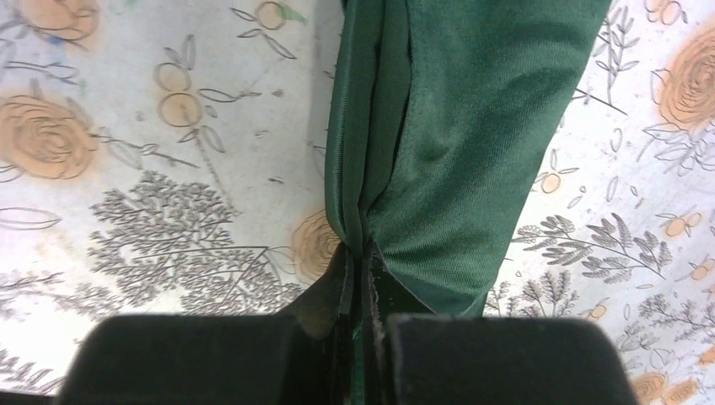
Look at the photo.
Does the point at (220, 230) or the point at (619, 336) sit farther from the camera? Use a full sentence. From the camera's viewpoint, the farther of the point at (220, 230) and the point at (619, 336) is the point at (619, 336).
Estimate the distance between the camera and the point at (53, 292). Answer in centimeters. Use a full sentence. In camera coordinates, the point at (53, 292) has a depth of 13.6 centimetres.
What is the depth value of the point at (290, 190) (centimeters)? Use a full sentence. Along the camera's viewing axis, the point at (290, 190) is 13.8 centimetres out.
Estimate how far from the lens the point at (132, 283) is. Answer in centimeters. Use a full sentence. The image puts the point at (132, 283) at a depth of 14.1 centimetres.
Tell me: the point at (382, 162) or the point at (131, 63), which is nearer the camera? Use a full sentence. Of the two, the point at (382, 162) and the point at (131, 63), the one nearest the camera is the point at (131, 63).
